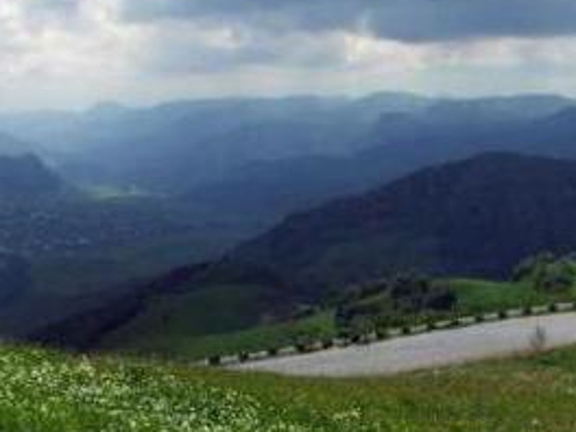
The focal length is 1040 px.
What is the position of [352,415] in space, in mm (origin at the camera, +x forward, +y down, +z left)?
(28833, 5569, -1815)

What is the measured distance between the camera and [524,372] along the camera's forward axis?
55505 mm

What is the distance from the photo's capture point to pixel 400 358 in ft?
239

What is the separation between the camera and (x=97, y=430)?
711 inches

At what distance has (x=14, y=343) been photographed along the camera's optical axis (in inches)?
1539

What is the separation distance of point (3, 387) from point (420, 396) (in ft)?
60.1

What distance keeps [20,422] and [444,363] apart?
5528cm

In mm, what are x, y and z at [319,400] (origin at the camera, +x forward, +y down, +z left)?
(33332, 5932, -1047)

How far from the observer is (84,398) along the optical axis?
79.4 feet

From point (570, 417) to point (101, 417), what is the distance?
19.8 m

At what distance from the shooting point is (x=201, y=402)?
28.2 metres

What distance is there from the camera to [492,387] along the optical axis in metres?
43.5

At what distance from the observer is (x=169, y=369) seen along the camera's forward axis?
3919cm

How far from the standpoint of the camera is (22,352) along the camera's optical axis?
115ft

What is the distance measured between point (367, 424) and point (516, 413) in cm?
913

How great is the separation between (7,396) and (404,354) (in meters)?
55.3

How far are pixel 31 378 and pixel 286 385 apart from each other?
14.0 meters

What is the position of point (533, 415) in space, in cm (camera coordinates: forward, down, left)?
(3414, 669, -821)
